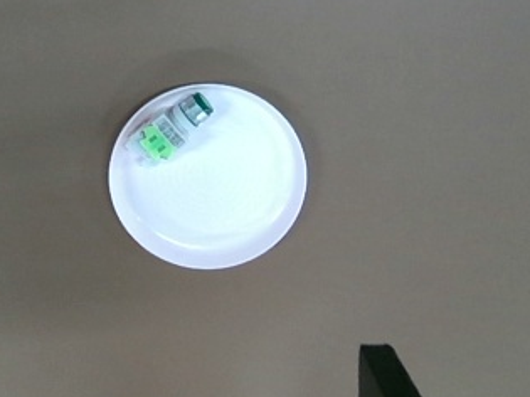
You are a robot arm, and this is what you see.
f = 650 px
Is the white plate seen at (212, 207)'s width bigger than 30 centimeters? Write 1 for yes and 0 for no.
0
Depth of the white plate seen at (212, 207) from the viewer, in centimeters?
In camera coordinates, the white plate seen at (212, 207) has a depth of 63.1 centimeters.
